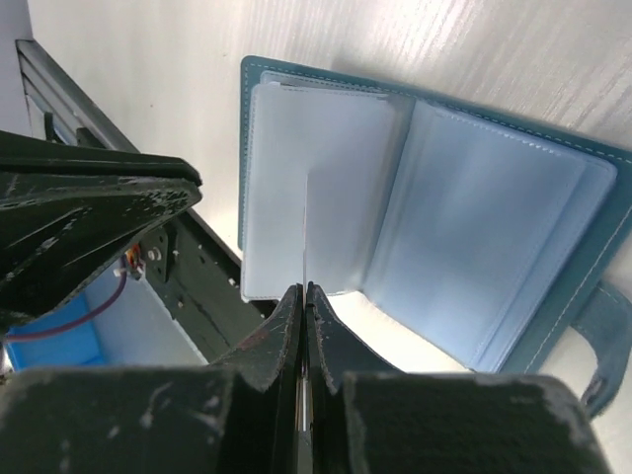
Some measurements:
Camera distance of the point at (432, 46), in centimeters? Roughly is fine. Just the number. 14
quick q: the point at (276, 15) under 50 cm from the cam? Yep.
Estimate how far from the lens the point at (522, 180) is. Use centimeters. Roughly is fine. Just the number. 13
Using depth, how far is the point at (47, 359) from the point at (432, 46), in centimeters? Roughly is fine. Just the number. 70
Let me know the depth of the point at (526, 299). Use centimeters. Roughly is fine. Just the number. 14
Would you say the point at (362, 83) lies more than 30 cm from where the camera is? Nope.
